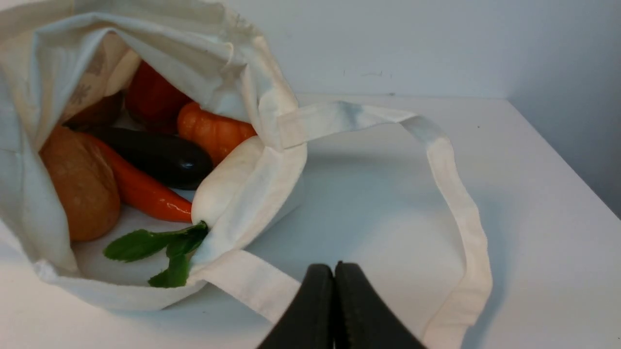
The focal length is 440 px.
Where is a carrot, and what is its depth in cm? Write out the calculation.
Pixel: (145, 194)
Edges: (121, 200), (141, 171)
Apparent size = √((141 − 121)² + (200 − 171)²) = 35 px
Physical size ≈ 2.6 cm
Depth = focal length × physical size / apparent size = 440 × 2.6 / 35 = 32.7 cm
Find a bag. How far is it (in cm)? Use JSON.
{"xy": [76, 42], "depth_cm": 27.5}
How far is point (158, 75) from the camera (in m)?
0.369
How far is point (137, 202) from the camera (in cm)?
32.8
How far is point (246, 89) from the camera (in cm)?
31.6
